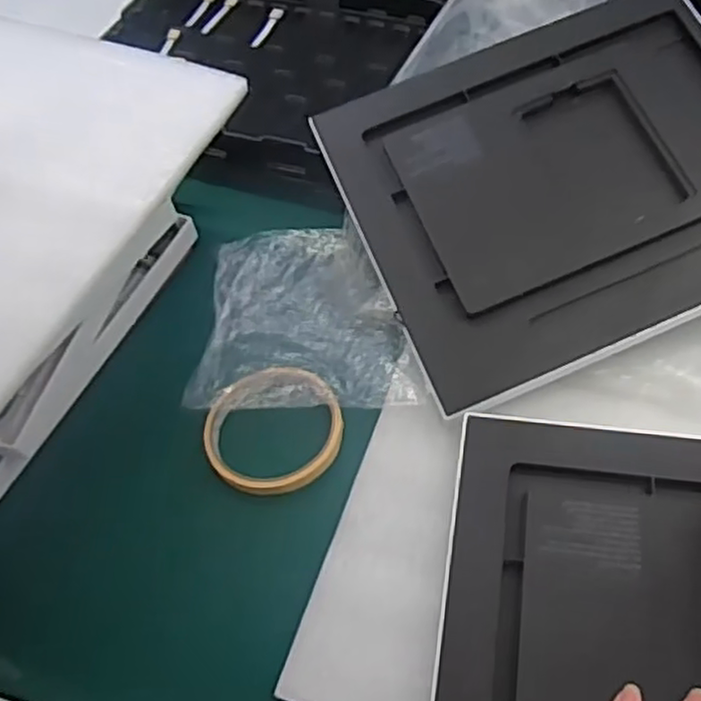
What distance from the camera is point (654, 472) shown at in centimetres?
40.0

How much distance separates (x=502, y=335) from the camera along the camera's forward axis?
17.94 inches

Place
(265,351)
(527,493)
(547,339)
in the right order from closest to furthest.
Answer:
1. (527,493)
2. (547,339)
3. (265,351)

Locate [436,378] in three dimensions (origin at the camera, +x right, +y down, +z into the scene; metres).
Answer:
(0.058, 0.018, 0.449)

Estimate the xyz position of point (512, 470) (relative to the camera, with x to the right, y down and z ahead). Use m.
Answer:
(0.098, 0.071, 0.408)

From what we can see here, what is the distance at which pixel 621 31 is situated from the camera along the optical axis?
0.50 metres

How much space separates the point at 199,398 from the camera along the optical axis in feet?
1.54

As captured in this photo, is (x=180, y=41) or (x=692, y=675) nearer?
(x=692, y=675)

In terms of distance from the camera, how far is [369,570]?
41.1cm

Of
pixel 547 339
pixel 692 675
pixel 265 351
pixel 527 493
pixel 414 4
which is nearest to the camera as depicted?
pixel 692 675

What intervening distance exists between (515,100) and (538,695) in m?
0.39

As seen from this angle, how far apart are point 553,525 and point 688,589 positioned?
78mm

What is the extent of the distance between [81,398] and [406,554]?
0.799 ft

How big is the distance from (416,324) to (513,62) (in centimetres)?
21.8

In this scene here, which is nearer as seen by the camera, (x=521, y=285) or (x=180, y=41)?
(x=521, y=285)

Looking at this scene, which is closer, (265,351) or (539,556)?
(539,556)

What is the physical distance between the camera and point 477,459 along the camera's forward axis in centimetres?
41.7

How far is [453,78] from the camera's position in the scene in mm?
517

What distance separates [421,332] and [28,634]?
0.966 feet

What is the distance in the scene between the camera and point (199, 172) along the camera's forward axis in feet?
1.86

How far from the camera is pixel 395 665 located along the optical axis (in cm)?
38.3

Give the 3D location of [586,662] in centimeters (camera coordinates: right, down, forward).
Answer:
(12.3, 16.1, 35.2)

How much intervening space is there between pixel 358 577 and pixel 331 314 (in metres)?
0.20
